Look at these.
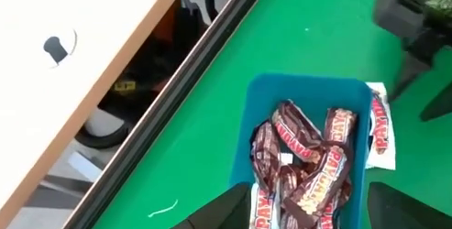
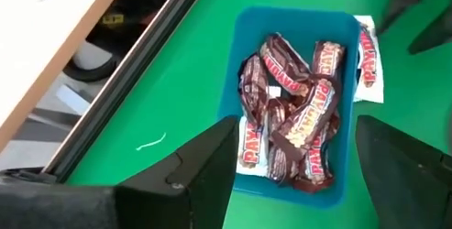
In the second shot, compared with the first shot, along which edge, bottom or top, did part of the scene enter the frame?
bottom
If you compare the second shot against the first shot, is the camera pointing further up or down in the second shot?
down
